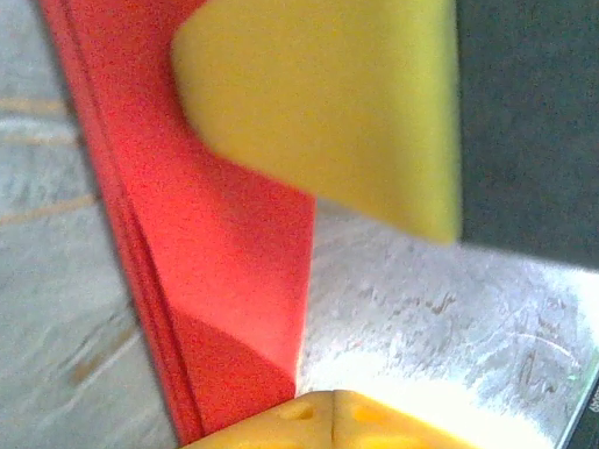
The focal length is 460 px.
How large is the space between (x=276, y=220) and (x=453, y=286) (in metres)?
0.074

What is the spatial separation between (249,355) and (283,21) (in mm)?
55

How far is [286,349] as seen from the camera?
8.6 cm

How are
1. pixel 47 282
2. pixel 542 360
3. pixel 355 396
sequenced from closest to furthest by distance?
pixel 47 282 → pixel 355 396 → pixel 542 360

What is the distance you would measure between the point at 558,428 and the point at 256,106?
10.41 inches

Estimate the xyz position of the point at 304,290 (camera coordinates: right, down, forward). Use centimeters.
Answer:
(0.1, 1.3, 8.7)

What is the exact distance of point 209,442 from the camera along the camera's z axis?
0.069m

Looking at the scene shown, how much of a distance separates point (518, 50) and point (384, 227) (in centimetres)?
7.0

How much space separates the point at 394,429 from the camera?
70mm

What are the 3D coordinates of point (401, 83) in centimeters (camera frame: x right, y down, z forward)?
(0.9, -1.3, 4.1)

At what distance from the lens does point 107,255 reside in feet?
0.207

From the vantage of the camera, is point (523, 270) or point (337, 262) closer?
point (337, 262)

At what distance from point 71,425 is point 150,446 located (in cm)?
1.3

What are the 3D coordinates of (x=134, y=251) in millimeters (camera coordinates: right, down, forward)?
(-23, 4, 65)

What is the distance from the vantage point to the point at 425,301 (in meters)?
0.122

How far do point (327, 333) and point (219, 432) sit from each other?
0.031 m

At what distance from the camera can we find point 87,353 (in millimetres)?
62

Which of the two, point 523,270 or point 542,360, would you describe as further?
point 542,360

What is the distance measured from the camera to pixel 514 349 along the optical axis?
17.3 cm

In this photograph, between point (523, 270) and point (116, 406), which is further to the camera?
point (523, 270)

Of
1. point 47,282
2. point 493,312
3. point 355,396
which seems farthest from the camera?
point 493,312

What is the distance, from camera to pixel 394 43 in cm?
4.0

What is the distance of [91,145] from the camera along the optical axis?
2.37 inches
